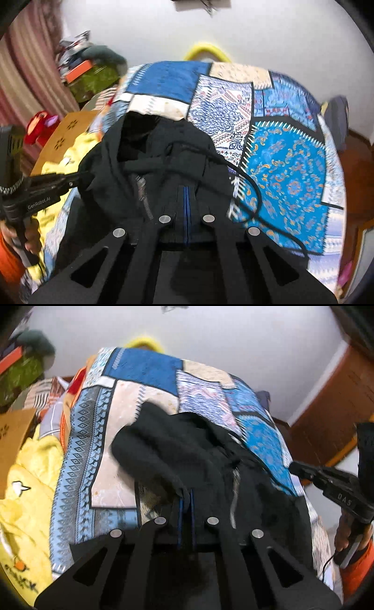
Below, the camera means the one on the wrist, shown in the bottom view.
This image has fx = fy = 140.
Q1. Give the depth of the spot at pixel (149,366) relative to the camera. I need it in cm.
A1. 32.4 cm

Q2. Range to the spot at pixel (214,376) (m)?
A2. 0.484 m

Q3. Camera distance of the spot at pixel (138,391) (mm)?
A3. 287 mm

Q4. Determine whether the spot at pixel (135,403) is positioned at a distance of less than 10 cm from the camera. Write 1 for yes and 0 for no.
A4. 0

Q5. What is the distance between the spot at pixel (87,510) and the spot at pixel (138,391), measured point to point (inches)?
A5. 10.6 in

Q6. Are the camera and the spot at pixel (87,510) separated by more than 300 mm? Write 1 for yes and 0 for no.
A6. 0

